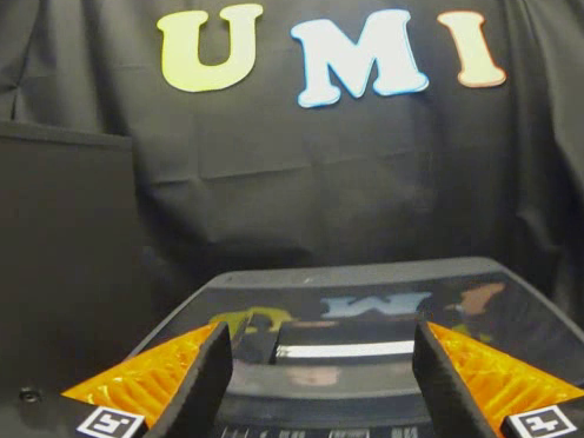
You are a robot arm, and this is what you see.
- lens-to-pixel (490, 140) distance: 94.5cm.
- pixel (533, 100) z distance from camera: 90.7cm.
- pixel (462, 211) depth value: 95.4cm.
